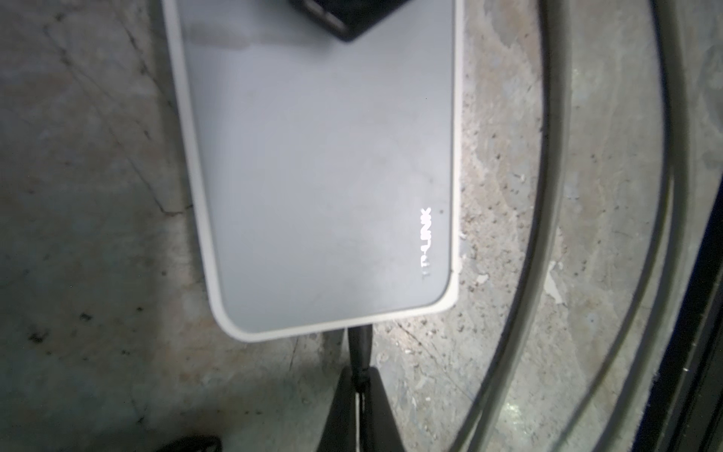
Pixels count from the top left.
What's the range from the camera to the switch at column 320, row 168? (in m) It's about 0.07 meters away.
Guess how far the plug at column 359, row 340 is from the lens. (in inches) It's roughly 4 inches from the lens.
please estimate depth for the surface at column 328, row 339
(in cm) Roughly 10 centimeters.
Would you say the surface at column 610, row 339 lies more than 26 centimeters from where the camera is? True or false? False
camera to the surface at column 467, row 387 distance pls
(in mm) About 113 millimeters from the camera.
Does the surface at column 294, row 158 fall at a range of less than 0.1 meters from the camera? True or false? True
